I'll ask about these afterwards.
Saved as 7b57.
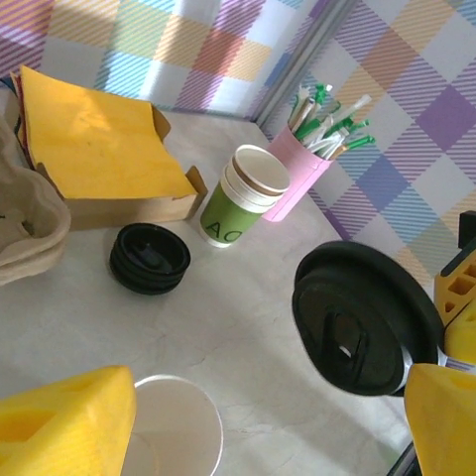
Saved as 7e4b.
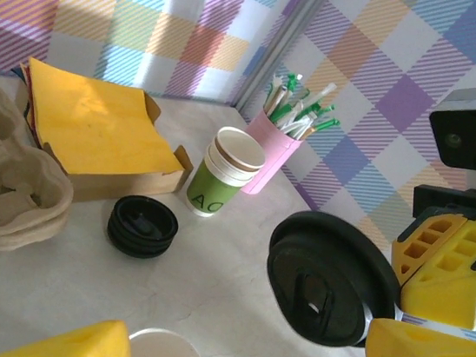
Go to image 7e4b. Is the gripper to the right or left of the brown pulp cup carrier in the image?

right

